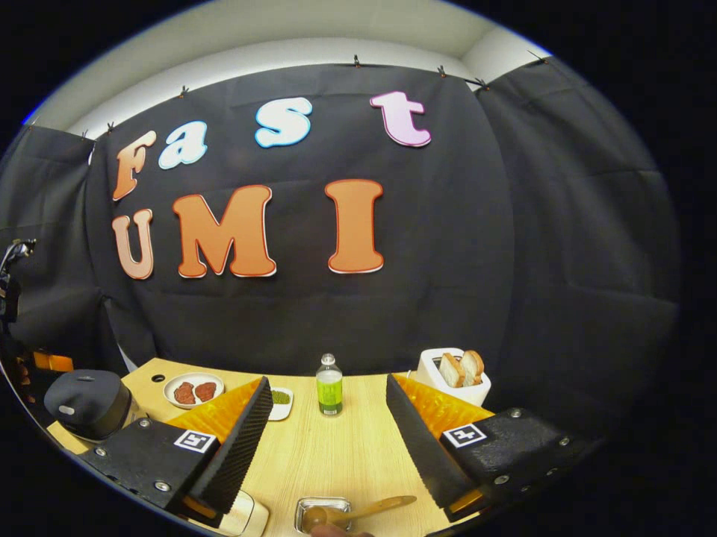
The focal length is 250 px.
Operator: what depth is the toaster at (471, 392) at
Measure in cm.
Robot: roughly 37.9 centimeters
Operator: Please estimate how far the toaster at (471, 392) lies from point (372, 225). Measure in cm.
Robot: roughly 57.5 centimeters
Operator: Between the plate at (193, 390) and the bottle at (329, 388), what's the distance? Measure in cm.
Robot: roughly 44.3 centimeters
